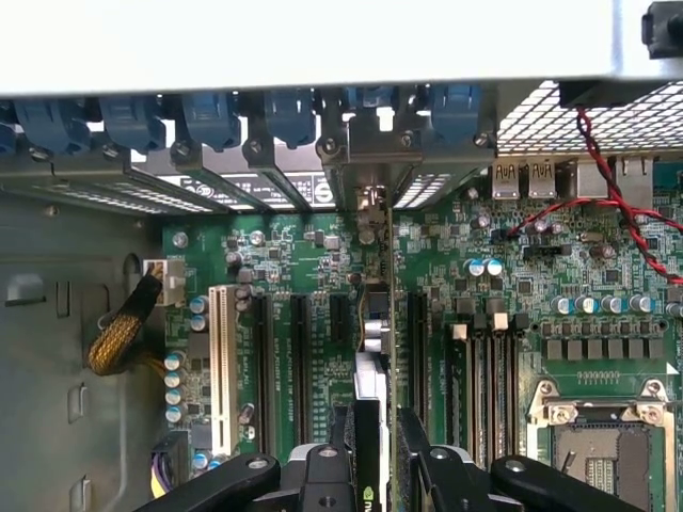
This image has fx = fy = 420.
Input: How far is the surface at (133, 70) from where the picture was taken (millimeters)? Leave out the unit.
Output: 73
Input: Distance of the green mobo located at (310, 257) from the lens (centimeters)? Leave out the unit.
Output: 22.5
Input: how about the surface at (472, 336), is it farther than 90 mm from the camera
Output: Yes.
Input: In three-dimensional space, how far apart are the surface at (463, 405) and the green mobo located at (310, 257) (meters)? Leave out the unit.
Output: 0.113
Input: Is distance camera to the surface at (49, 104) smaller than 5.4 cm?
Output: No.
